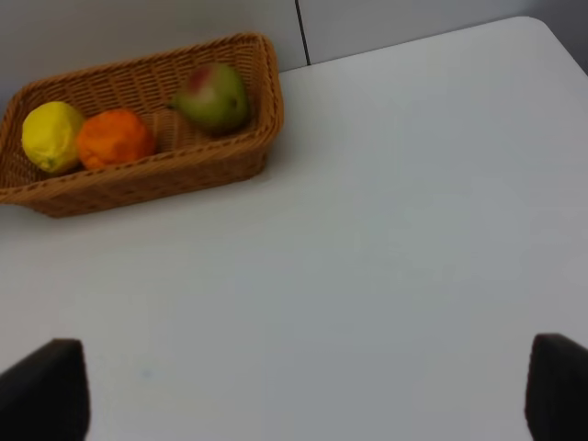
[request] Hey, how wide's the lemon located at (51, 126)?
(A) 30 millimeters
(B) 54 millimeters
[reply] (B)
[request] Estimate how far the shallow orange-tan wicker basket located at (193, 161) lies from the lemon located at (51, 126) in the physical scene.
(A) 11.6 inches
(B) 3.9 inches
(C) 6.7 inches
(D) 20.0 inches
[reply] (C)
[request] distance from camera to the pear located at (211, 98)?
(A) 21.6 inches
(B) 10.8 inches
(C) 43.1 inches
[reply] (A)
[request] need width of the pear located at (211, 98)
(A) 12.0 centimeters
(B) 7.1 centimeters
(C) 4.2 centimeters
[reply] (B)
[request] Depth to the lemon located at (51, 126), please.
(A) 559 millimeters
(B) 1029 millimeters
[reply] (A)
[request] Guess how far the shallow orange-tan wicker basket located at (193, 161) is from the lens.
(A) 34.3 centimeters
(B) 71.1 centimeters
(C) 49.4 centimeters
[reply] (C)
